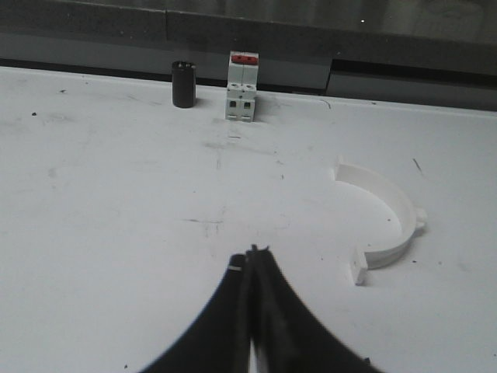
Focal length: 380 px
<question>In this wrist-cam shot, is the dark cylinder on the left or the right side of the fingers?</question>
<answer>Horizontally, the dark cylinder is offset from the gripper to the left.</answer>
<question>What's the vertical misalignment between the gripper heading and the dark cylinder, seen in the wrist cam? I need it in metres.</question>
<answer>Relative to where the jaws point in the wrist view, the dark cylinder is 0.029 m up.</answer>
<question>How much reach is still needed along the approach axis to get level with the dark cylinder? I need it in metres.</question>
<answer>The approach depth from the fingertips to the dark cylinder is about 0.385 m.</answer>
